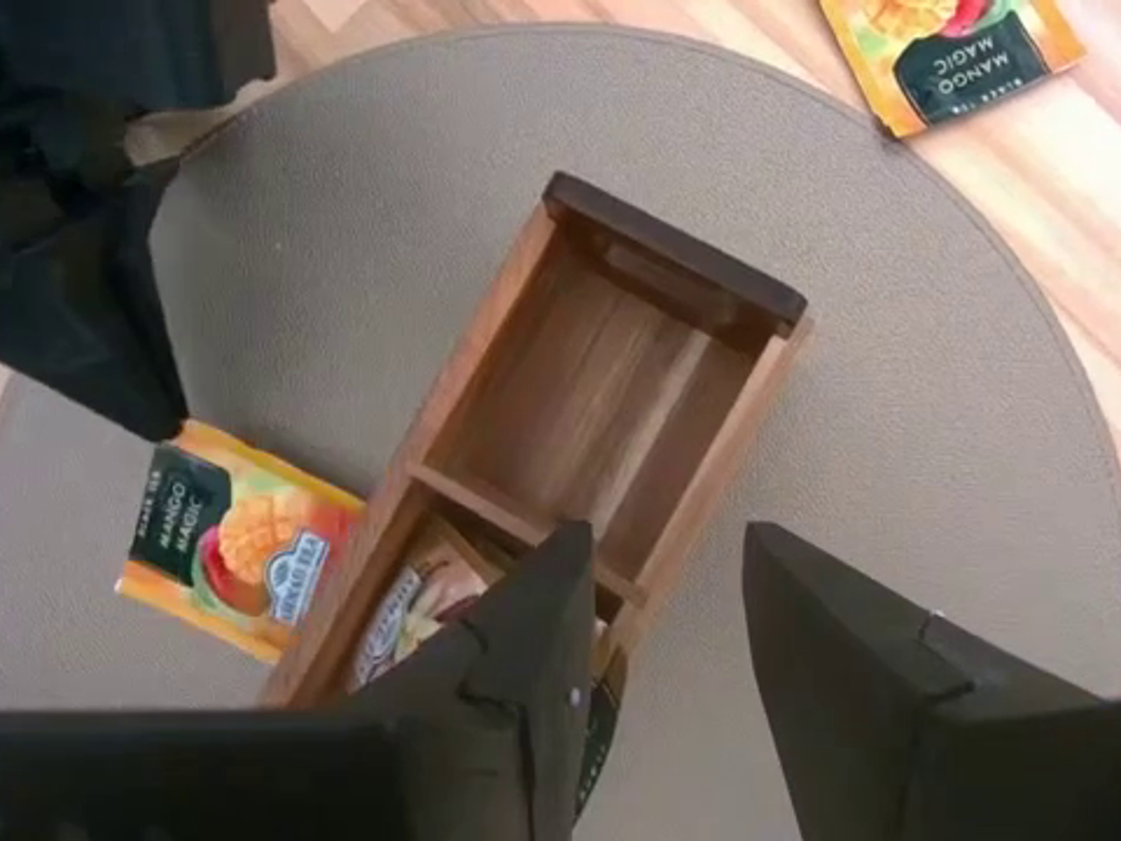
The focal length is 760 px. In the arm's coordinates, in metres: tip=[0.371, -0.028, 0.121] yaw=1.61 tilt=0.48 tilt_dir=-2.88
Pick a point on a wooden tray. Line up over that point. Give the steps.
Wooden tray: pixel (634, 377)
Where the gripper would land: (682, 535)
Error right in the picture ≈ -0.015 m
Error up in the picture ≈ 0.048 m
Picture right, in the arm's axes = (cos(yaw), sin(yaw)) = (cos(1.61), sin(1.61)) = (-0.039, 0.999)
Picture up, in the arm's axes = (-sin(yaw), cos(yaw)) = (-0.999, -0.039)
Move = error right · picture right + error up · picture up = -0.015 · (-0.039, 0.999) + 0.048 · (-0.999, -0.039) = (-0.047, -0.017) m
New position = tip + move = (0.371, -0.028) + (-0.047, -0.017) = (0.324, -0.045) m
Distance to move = √((-0.047)² + (-0.017)²) = 0.050 m
Lined up before moving (within 0.02 m)? 0.050 ≥ 0.02, so no
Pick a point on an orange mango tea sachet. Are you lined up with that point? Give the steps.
Orange mango tea sachet: pixel (239, 550)
Where the gripper would land: (682, 535)
Error right in the picture ≈ -0.137 m
Error up in the picture ≈ -0.007 m
Picture right, in the arm's axes = (cos(yaw), sin(yaw)) = (cos(1.61), sin(1.61)) = (-0.039, 0.999)
Picture up, in the arm's axes = (-sin(yaw), cos(yaw)) = (-0.999, -0.039)
Move = error right · picture right + error up · picture up = -0.137 · (-0.039, 0.999) + (-0.007) · (-0.999, -0.039) = (0.012, -0.137) m
New position = tip + move = (0.371, -0.028) + (0.012, -0.137) = (0.383, -0.165) m
Distance to move = √(0.012² + (-0.137)²) = 0.138 m
Lined up (within 0.02 m)? 0.138 ≥ 0.02, so no
